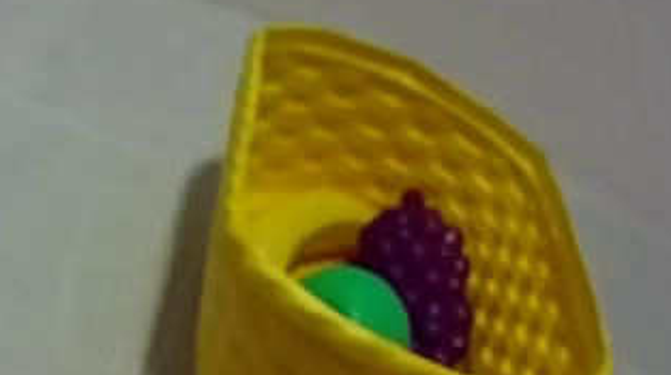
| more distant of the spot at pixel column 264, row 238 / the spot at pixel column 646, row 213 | The spot at pixel column 646, row 213. |
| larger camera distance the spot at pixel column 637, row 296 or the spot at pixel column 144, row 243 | The spot at pixel column 637, row 296. |
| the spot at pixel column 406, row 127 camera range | 45.9 centimeters. |
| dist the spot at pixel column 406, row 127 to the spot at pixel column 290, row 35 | 8.9 centimeters. |
